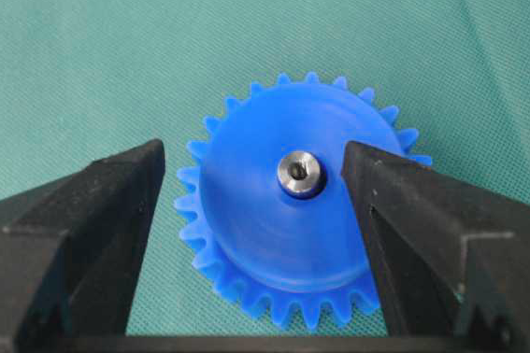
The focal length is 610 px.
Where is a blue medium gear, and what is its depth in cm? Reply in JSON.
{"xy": [273, 249], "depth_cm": 16.4}
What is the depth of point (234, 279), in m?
0.169
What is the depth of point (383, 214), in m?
0.139
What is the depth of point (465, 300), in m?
0.098
